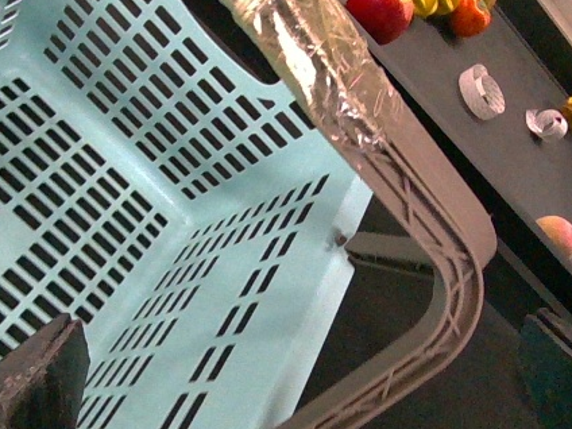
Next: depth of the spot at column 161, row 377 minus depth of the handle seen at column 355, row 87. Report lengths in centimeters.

14

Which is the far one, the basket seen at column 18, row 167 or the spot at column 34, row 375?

basket seen at column 18, row 167

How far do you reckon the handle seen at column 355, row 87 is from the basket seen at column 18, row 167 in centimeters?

32

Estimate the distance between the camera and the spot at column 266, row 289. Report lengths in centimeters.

31

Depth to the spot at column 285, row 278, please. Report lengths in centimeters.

30

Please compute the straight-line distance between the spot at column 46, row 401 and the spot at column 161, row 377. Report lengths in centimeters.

23

